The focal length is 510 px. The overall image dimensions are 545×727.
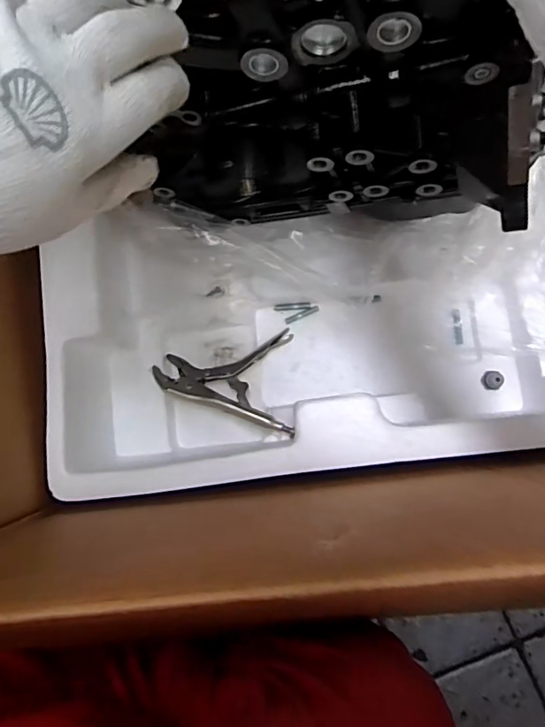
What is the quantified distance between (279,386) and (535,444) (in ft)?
0.960

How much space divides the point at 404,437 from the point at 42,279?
370mm

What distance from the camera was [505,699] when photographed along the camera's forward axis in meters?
0.663

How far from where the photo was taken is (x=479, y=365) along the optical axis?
0.633 metres

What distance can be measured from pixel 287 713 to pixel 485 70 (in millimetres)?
408

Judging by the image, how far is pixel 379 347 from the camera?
643 millimetres

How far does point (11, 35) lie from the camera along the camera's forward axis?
0.217 meters

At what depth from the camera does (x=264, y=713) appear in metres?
0.267

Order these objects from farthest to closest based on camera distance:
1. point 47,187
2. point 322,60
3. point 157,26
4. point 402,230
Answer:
point 402,230 > point 322,60 > point 157,26 > point 47,187

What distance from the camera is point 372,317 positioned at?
0.639m

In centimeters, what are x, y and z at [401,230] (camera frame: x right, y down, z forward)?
(15.3, -15.8, 60.2)

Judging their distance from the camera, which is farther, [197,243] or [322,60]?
[197,243]

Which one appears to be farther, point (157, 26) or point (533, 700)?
point (533, 700)

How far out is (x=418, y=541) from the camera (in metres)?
0.265

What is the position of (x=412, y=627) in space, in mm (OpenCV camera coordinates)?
(185, 348, 667)

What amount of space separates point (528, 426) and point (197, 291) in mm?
385

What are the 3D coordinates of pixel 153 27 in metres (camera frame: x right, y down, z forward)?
(-0.060, -0.169, 0.256)

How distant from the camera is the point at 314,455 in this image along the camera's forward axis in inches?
18.10

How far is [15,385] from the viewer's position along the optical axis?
449 millimetres

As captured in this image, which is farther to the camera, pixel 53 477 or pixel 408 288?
pixel 408 288

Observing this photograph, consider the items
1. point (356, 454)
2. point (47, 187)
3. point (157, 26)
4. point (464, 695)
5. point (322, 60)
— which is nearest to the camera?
point (47, 187)

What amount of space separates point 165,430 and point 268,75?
1.303 ft

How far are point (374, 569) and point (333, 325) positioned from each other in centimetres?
42.8
